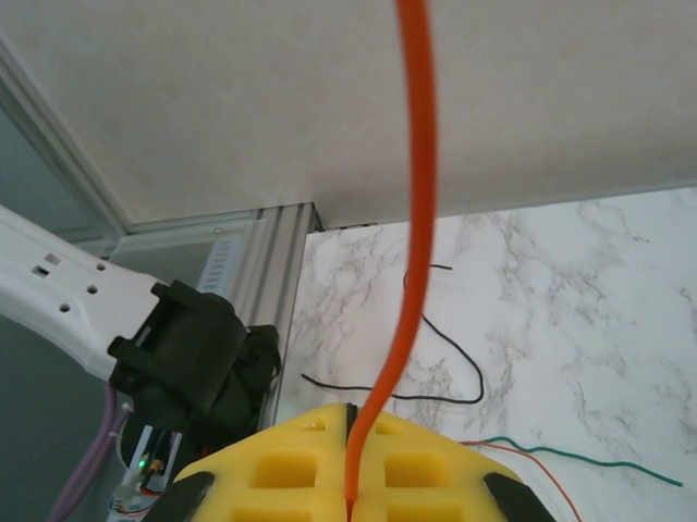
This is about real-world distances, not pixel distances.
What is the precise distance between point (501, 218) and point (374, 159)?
0.171 meters

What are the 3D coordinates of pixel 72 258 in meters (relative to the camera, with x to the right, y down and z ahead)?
(-0.179, -0.004, 0.276)

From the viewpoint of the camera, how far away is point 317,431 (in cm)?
7.8

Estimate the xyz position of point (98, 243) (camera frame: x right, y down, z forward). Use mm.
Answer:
(-376, -32, 641)

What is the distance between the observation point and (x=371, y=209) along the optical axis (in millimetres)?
602

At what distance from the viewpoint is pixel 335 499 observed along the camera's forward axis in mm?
58

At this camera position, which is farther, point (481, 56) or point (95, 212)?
point (95, 212)

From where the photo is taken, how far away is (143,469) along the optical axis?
35.2 centimetres

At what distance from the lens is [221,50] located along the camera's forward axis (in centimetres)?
45.2

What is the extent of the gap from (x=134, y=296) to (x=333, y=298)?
0.726ft

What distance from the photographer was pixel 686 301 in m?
0.378

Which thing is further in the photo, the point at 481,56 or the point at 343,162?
the point at 343,162

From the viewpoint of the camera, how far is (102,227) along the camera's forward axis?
63.4cm

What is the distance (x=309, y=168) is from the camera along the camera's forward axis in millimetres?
556

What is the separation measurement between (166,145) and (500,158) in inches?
16.55

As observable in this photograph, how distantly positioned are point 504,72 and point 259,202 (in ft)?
1.137

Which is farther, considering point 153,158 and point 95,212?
point 95,212

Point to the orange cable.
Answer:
(415,163)
